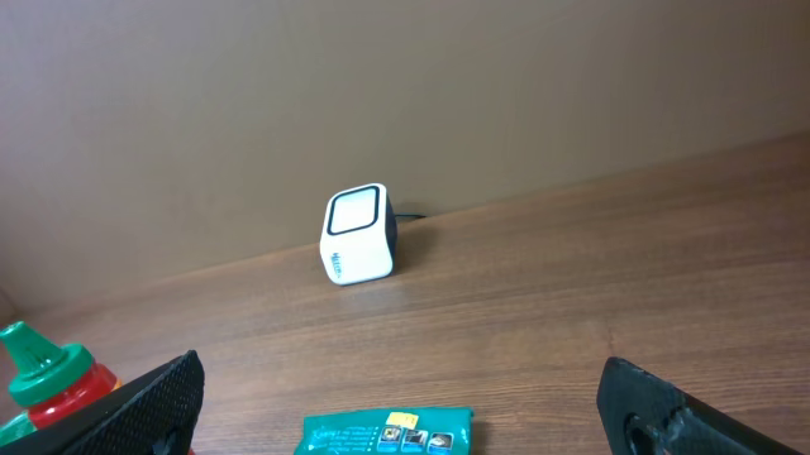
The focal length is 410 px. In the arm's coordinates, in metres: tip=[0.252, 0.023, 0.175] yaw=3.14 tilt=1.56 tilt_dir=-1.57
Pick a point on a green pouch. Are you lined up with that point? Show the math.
Green pouch: pixel (403, 430)
Where the gripper would land if lowered straight down: below the image
Gap right in the image ≈ -0.050 m
Gap up in the image ≈ 0.123 m
Image right, in the arm's axes = (cos(yaw), sin(yaw)) = (cos(3.14), sin(3.14)) = (-1.000, 0.002)
Image up, in the arm's axes = (-sin(yaw), cos(yaw)) = (-0.002, -1.000)
Move = gap right * image right + gap up * image up = -0.050 * (-1.000, 0.002) + 0.123 * (-0.002, -1.000) = (0.050, -0.123) m
Goal = tip + move = (0.252, 0.023) + (0.050, -0.123) = (0.302, -0.100) m
Length of the move = sqrt(0.050^2 + (-0.123)^2) = 0.133 m
Lined up (within 0.02 m)? 0.133 >= 0.02, so no
